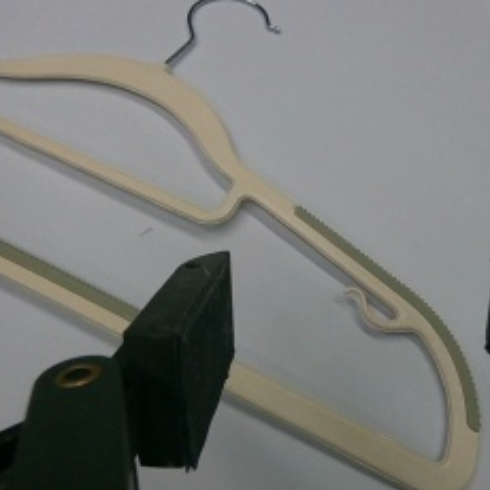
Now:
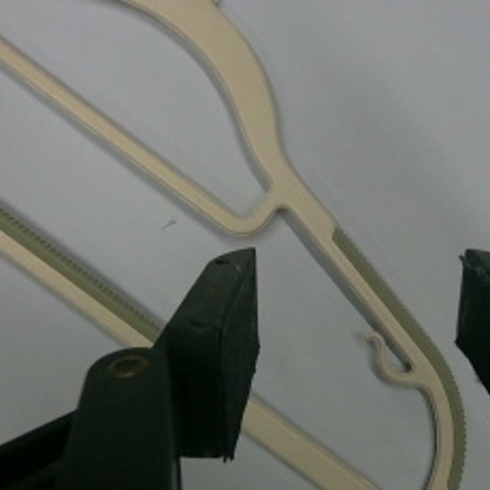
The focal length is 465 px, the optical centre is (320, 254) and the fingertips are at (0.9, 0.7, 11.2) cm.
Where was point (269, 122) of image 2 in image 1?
[223, 139]
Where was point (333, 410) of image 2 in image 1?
[328, 369]
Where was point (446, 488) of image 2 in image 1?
[467, 428]
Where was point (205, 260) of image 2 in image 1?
[177, 263]
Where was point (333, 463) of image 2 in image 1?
[341, 423]
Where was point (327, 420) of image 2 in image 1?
[324, 381]
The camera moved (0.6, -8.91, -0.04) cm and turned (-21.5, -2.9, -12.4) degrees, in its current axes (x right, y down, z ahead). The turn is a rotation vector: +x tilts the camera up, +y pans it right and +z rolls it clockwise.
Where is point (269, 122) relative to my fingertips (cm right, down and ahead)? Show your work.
In image 1: (223, 139)
Lens distortion: small
With the camera's turn undone = (223, 139) rotated by (21.5, 2.9, 12.4) degrees = (284, -94)
Shift in y = -94 - 122 = -216 px
Pixels from centre = -94 - 254 = -348 px
Depth = (focal length × move down - pixels from centre × move ahead) / shift = (465 × (-8.91) - (-348) × (-0.04)) / (-216) = (-4143.15 - 13.92) / (-216) = -4157.07 / (-216) = 19.2 cm
Right of the camera = (x - centre x) × depth / focal length = (269 - 320) × 19.2 / 465 = -2.1 cm
Down from the camera = (y - centre y) × depth / focal length = (122 - 254) × 19.2 / 465 = -5.5 cm
From the fingertips = (right, down, depth) - fingertips = (-2.1, -5.5, 19.2) - (0.9, 0.7, 11.2) = (-3.0, -6.2, 8.0) cm
Between the fingers? no
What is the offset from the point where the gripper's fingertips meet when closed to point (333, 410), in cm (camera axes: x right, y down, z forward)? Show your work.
In image 1: (328, 369)
Lens distortion: small
With the camera's turn undone = (328, 369) rotated by (21.5, 2.9, 12.4) degrees = (346, 195)
Shift in y = 195 - 410 = -215 px
Pixels from centre = 195 - 254 = -59 px
Depth = (focal length × move down - pixels from centre × move ahead) / shift = (465 × (-8.91) - (-59) × (-0.04)) / (-215) = (-4143.15 - 2.36) / (-215) = -4145.51 / (-215) = 19.3 cm
Right of the camera = (x - centre x) × depth / focal length = (333 - 320) × 19.3 / 465 = 0.5 cm
Down from the camera = (y - centre y) × depth / focal length = (410 - 254) × 19.3 / 465 = 6.5 cm
From the fingertips = (right, down, depth) - fingertips = (0.5, 6.5, 19.3) - (0.9, 0.7, 11.2) = (-0.4, 5.8, 8.1) cm
Between the fingers? no
